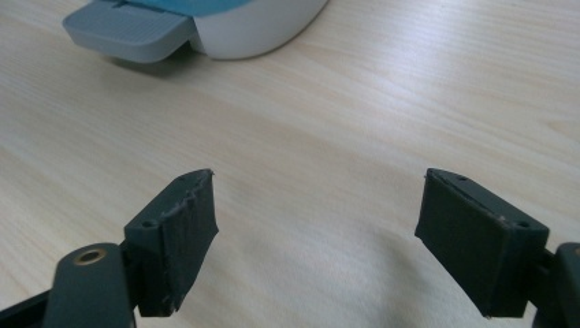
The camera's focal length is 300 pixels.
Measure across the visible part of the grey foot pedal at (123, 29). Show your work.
Physical size ≈ 6.8 cm
Opposite edges: (69, 16), (183, 44)
Size in pixels = √((183 - 69)² + (44 - 16)²) = 117 px
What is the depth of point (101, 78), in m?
0.18
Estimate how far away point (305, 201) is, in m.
0.13
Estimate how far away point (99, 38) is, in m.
0.15
